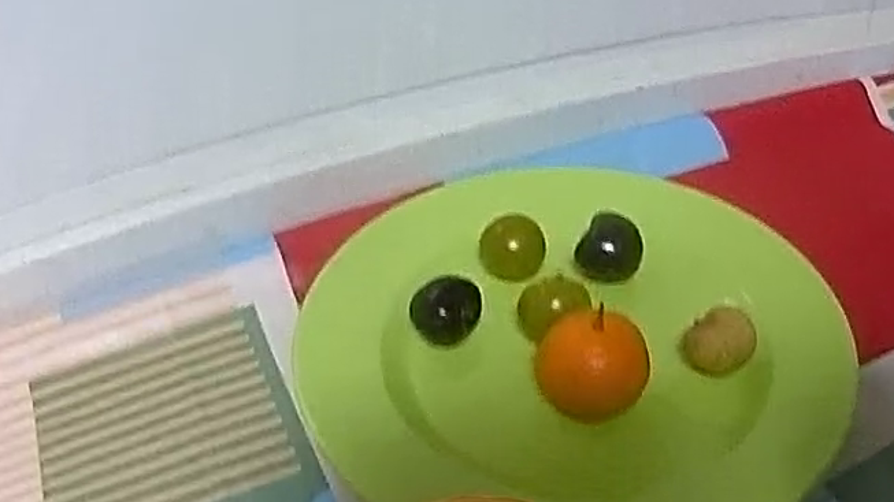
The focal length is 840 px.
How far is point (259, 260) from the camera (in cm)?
35.9
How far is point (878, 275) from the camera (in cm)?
37.0
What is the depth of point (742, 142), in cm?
43.6
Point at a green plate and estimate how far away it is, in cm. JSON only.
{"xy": [776, 450], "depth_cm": 28.0}
